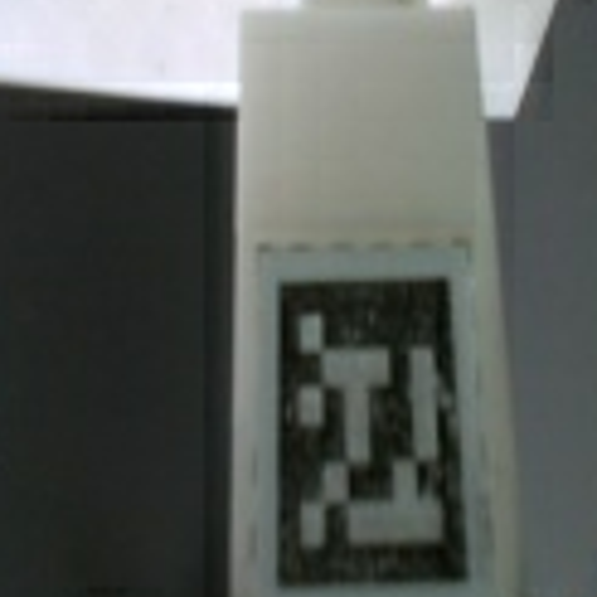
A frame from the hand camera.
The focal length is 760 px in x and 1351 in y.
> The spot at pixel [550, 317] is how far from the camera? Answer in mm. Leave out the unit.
259
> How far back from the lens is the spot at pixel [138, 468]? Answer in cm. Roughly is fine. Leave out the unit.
29
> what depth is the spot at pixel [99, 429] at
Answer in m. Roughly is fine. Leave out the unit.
0.28
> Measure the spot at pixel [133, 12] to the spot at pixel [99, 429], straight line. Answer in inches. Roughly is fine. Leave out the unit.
6
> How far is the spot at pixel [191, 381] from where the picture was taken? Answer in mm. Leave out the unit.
266
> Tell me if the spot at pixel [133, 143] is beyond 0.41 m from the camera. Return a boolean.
False
